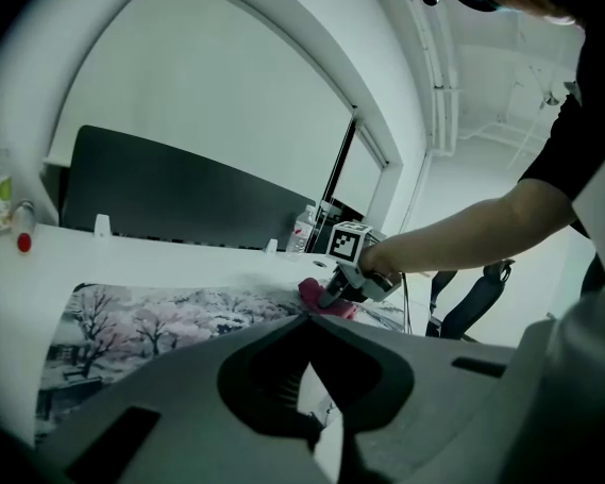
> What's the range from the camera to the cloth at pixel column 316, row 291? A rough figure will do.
36 cm.
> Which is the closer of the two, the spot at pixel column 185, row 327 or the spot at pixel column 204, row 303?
The spot at pixel column 185, row 327.
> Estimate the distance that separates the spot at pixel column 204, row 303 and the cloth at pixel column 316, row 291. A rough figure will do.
23 cm.
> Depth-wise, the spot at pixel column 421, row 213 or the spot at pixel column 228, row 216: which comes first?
The spot at pixel column 228, row 216.
